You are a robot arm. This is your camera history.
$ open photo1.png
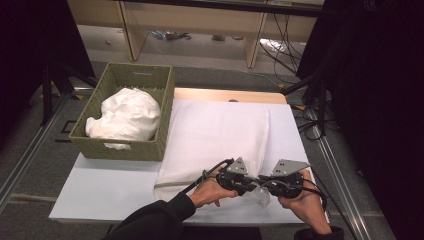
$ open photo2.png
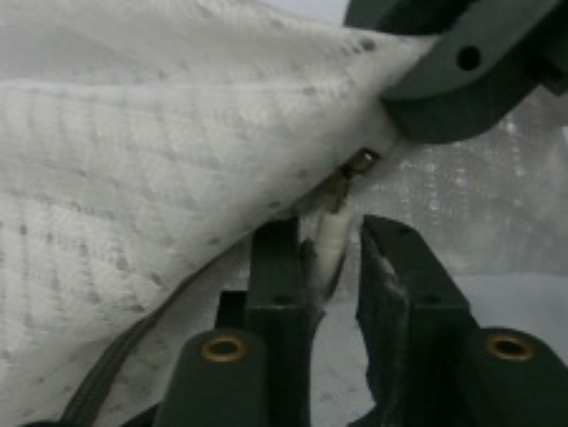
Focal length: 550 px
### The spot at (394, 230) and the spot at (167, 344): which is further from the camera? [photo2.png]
the spot at (167, 344)

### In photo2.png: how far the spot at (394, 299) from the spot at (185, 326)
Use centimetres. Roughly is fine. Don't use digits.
eight centimetres

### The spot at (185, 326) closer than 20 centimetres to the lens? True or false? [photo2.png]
true

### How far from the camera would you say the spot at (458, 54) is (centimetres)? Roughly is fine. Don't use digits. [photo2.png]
seven centimetres

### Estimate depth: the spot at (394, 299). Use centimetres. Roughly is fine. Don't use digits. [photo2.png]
eight centimetres

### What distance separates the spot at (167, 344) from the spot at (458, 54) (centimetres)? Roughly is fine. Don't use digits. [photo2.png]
eleven centimetres

